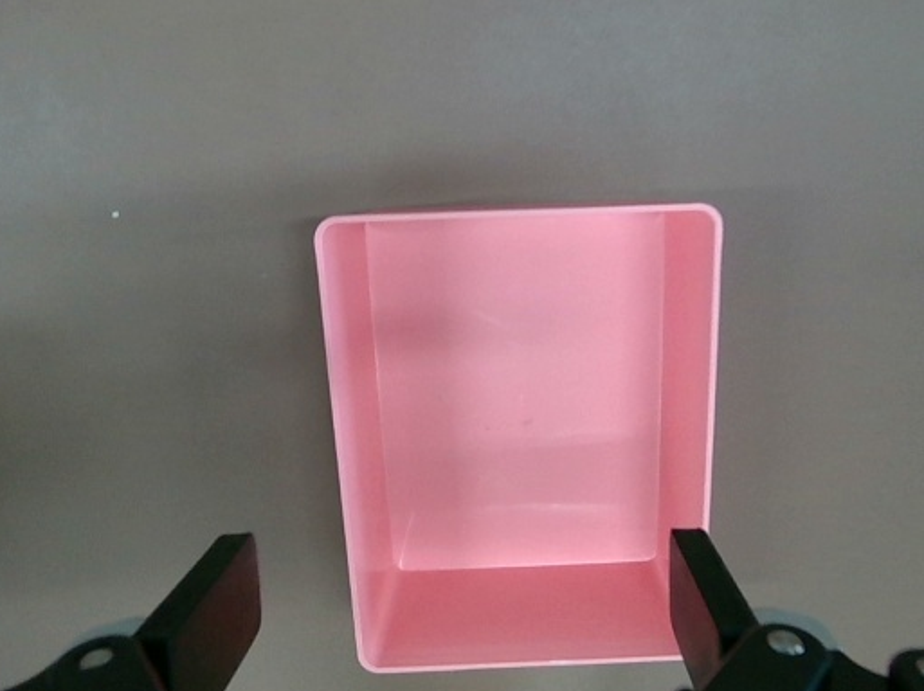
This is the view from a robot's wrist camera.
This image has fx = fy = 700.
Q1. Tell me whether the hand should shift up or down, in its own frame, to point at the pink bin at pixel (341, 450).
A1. Down

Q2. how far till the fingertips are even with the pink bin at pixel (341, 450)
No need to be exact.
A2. Roughly 28 centimetres

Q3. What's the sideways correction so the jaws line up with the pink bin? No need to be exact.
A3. Left by 9 centimetres

